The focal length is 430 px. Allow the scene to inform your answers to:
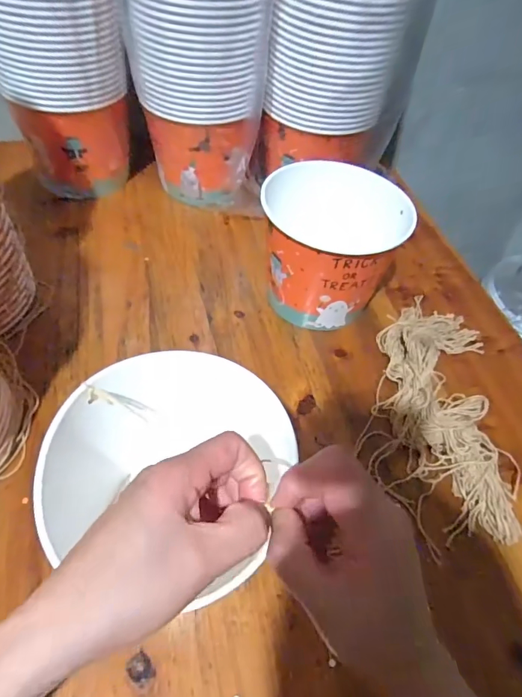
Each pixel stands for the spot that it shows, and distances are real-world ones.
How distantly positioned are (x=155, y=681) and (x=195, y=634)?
1.53 inches

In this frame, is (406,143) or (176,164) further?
(406,143)

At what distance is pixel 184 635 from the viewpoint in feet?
1.071

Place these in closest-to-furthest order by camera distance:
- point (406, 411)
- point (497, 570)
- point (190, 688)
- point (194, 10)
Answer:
point (190, 688), point (497, 570), point (406, 411), point (194, 10)

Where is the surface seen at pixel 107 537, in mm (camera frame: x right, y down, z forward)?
(-66, 82, 186)

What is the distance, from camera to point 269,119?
2.003 ft

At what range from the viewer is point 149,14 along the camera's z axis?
49.4 centimetres

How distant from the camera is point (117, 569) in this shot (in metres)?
0.178

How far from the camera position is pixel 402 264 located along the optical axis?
60.8 cm

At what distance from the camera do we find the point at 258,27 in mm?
493

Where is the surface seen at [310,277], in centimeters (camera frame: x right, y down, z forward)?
(5.2, -7.6, 45.9)

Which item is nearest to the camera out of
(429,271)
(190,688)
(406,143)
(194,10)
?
(190,688)

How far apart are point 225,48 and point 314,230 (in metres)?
0.268

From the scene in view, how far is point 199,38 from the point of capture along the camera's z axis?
0.507 meters

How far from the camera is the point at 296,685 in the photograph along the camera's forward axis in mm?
312

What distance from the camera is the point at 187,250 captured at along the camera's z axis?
60.2 centimetres

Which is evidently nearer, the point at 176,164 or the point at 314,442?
the point at 314,442

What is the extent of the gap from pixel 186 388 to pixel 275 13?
1.532 ft

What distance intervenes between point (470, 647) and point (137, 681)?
25.2 cm

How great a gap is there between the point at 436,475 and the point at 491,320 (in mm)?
242

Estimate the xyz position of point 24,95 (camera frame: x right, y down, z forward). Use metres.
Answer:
(-0.295, -0.315, 0.534)

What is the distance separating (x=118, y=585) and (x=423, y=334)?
0.421 meters
